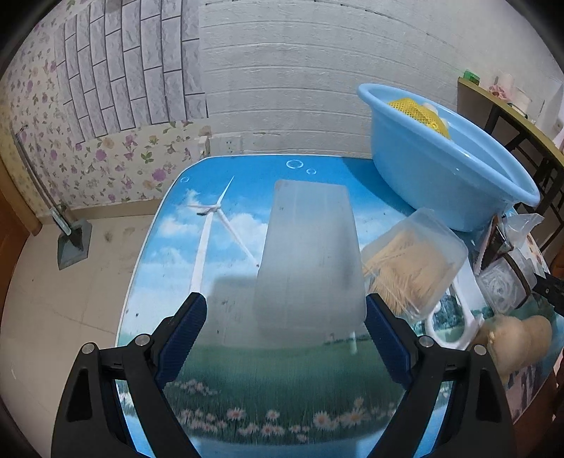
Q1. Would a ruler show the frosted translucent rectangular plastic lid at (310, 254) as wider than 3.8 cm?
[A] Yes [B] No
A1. [A]

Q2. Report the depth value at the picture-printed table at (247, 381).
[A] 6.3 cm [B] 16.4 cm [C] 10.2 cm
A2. [C]

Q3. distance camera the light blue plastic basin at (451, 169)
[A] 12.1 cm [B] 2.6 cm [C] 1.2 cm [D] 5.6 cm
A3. [A]

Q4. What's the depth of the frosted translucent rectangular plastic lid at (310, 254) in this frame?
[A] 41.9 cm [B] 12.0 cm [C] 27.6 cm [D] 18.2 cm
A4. [B]

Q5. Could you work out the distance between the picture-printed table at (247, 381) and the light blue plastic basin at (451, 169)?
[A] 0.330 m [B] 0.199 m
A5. [B]

